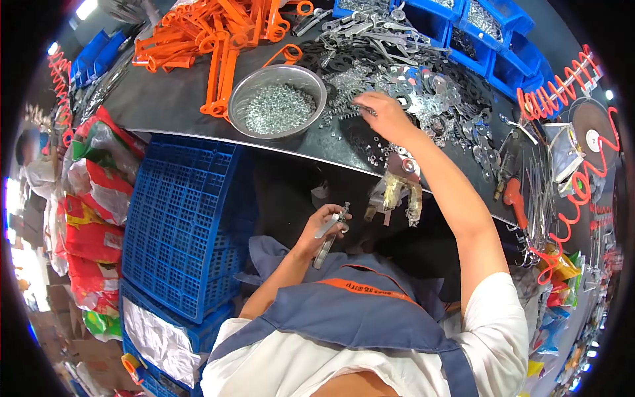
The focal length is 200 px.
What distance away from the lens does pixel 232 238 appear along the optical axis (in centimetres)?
69.0

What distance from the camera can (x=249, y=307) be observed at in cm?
38.8

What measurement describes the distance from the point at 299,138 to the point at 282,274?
282mm

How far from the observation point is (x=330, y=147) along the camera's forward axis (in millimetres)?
398

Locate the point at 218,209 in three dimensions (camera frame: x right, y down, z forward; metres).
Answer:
(-0.298, 0.008, 0.545)

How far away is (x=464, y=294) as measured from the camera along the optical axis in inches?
9.75

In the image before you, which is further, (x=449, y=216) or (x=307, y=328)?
(x=449, y=216)

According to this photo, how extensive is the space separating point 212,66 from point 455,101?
64.8 centimetres

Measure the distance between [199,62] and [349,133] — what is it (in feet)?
1.73

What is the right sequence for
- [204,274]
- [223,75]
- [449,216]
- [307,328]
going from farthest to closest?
[204,274] → [223,75] → [449,216] → [307,328]

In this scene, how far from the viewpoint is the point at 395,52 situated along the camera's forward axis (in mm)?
469

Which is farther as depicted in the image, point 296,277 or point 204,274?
point 204,274

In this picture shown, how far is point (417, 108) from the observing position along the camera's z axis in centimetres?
40.8

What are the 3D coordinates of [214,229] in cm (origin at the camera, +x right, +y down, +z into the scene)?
(-30.9, 6.7, 53.6)

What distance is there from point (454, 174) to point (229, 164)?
23.00 inches

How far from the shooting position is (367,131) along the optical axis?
1.330 feet

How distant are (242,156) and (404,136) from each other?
533 mm

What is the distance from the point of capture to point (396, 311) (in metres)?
0.26

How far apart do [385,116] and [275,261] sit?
374mm

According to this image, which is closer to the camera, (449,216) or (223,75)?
(449,216)

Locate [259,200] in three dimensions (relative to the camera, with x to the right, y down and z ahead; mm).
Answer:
(-148, -15, 487)

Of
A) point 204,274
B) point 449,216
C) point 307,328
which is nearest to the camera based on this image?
point 307,328

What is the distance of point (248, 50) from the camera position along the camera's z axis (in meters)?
0.44
